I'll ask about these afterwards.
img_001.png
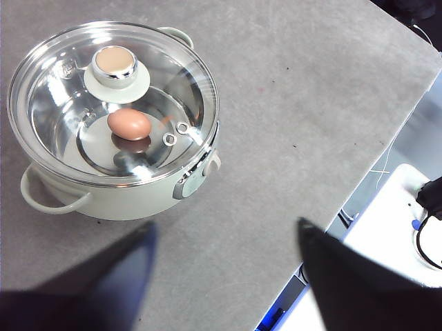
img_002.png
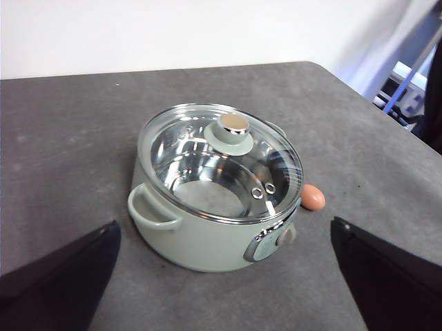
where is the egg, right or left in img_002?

right

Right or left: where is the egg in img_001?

left

